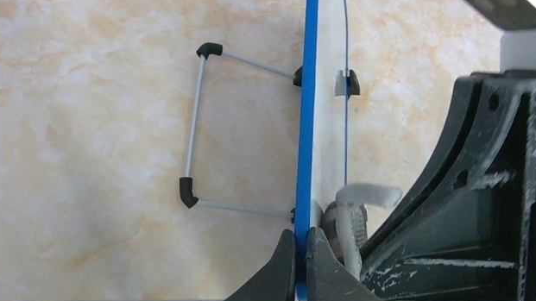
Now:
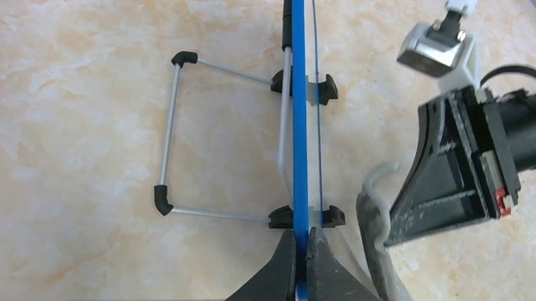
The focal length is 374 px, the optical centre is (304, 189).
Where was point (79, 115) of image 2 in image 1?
[108, 100]
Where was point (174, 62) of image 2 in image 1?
[199, 53]
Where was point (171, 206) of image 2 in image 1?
[196, 199]
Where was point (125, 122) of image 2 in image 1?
[153, 110]
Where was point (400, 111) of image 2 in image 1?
[422, 112]
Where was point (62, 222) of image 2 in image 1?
[88, 206]
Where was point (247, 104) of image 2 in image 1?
[272, 98]
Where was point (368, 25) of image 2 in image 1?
[393, 25]
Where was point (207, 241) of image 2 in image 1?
[230, 233]
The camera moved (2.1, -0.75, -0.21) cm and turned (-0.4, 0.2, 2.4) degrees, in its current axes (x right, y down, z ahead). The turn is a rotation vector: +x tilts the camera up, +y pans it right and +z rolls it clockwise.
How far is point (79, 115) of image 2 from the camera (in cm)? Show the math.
Same point in image 1: (108, 100)
Lens distortion: small
Corrected for the turn = (108, 100) rotated by (0.4, -0.2, -2.4) degrees = (102, 105)
Disparity in x = 102 − 79 = 23 px
Pixels from centre = 102 − 304 = -202 px
Depth = (focal length × move right − pixels from centre × move ahead) ÷ disparity = (374 × 2.1 − (-202) × (-0.21)) ÷ 23 = (785.4 − 42.42) ÷ 23 = 742.98 ÷ 23 = 32.3 cm
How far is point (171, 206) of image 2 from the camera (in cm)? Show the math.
Same point in image 1: (196, 199)
Lens distortion: small
Corrected for the turn = (196, 199) rotated by (0.4, -0.2, -2.4) degrees = (195, 201)
Disparity in x = 195 − 171 = 24 px
Pixels from centre = 195 − 304 = -109 px
Depth = (focal length × move right − pixels from centre × move ahead) ÷ disparity = (374 × 2.1 − (-109) × (-0.21)) ÷ 24 = (785.4 − 22.89) ÷ 24 = 762.51 ÷ 24 = 31.8 cm
